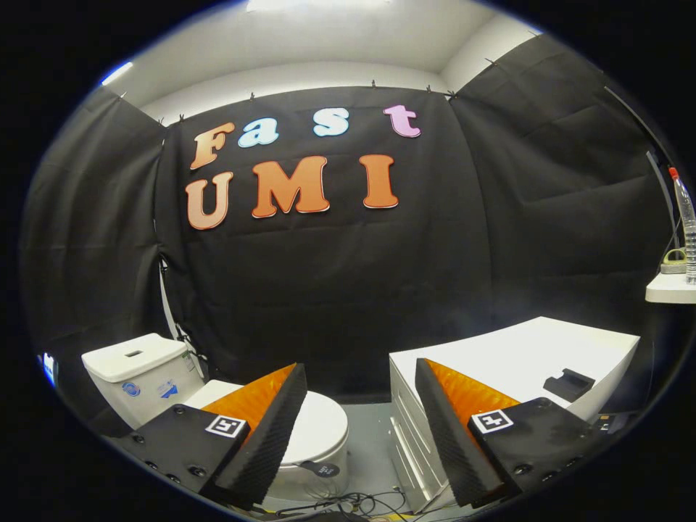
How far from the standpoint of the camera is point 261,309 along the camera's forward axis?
1181 millimetres

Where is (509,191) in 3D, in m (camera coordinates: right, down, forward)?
(0.779, -0.399, 0.888)

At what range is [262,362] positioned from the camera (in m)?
1.22

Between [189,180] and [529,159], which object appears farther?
[189,180]

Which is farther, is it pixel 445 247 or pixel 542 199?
pixel 445 247

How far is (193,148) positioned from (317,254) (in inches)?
49.28

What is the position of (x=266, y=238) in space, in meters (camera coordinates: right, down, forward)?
(-0.418, -0.130, 1.142)

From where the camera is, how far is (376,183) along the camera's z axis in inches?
42.66

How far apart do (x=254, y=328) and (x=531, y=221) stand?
1.56 metres

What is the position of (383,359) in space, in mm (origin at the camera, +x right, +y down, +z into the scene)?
(186, 603, 1138)

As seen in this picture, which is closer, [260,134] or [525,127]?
[525,127]

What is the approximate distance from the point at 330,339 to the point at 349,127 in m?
1.30

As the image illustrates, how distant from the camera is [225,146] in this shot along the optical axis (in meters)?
1.12

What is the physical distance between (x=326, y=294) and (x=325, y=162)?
0.77 m

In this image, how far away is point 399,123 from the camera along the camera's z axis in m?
1.06

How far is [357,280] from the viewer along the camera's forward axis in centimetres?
111.3

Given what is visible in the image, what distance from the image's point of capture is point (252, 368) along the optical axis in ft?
4.08

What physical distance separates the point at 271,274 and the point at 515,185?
4.348 feet

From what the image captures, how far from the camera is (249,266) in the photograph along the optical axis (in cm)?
116.5

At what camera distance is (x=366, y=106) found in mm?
1061

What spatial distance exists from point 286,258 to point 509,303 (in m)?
1.16
